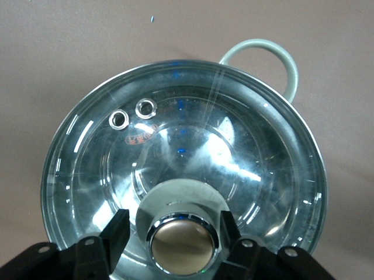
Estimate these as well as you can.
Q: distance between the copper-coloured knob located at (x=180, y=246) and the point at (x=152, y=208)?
0.034 m
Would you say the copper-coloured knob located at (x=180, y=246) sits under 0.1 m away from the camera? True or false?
false
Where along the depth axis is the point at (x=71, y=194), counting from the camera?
0.202 m
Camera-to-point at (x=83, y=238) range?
0.114 m
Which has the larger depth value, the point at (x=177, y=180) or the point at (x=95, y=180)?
the point at (x=95, y=180)
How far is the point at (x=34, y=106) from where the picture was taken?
0.307 m
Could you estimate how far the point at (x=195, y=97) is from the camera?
0.202 m
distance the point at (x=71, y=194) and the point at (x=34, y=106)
0.177 m
